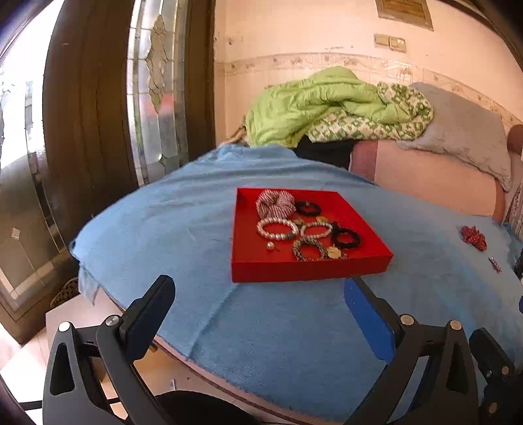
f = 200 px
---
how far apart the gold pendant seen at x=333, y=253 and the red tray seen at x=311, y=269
~7.6 cm

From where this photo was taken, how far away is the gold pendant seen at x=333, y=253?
~30.0 cm

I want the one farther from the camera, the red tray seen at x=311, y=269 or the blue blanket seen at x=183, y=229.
The blue blanket

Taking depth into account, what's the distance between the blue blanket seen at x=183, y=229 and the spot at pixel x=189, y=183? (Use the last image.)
~20.7 cm

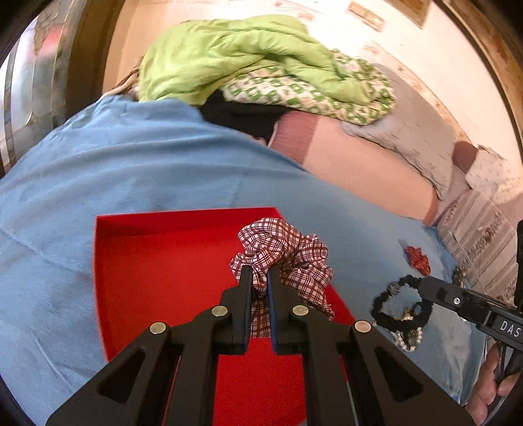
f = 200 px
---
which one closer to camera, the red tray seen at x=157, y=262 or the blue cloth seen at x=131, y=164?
The red tray

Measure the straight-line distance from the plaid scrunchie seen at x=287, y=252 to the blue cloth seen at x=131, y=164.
~28.3 cm

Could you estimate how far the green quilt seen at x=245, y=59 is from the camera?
~45.4 cm

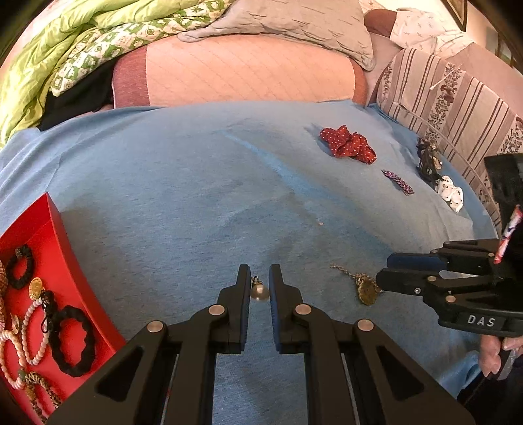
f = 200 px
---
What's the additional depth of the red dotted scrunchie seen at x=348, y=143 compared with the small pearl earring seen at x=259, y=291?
~16.2 cm

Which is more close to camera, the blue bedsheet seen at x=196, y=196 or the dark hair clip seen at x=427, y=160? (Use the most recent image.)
The blue bedsheet

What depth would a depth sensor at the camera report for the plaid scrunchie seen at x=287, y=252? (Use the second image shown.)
~13.5 cm

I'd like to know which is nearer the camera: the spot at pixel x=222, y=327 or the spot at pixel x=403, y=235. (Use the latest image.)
The spot at pixel x=222, y=327

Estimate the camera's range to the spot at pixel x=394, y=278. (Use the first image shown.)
~25.2 cm

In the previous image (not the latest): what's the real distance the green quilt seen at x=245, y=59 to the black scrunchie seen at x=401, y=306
~72.4 cm

